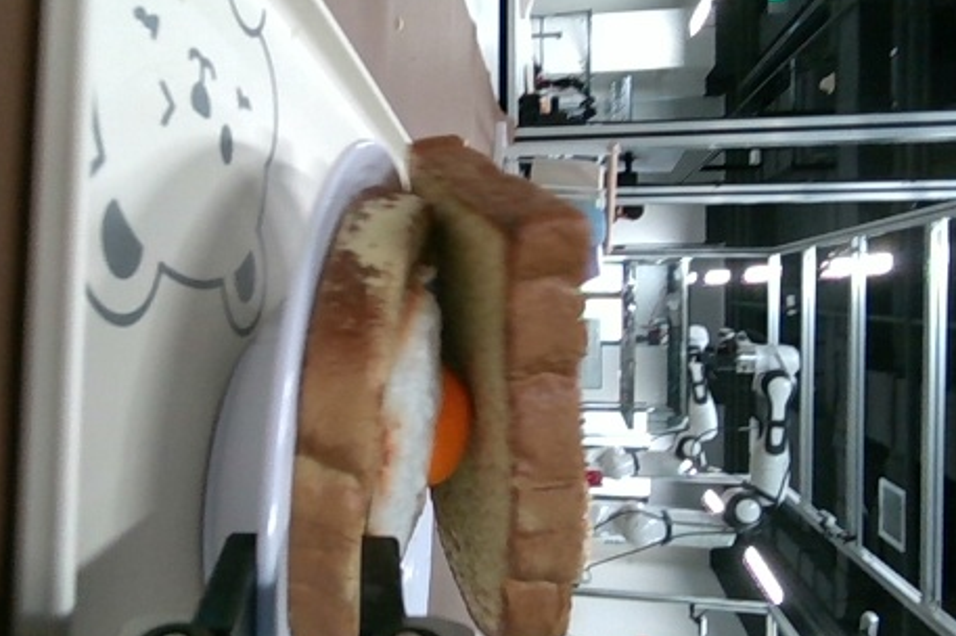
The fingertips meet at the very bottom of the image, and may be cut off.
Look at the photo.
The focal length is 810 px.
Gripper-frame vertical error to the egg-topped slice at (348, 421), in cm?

Up 3.5 centimeters

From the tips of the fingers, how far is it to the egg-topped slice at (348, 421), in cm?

Approximately 4.0 centimeters

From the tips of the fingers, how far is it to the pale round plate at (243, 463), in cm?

Approximately 5.1 centimeters

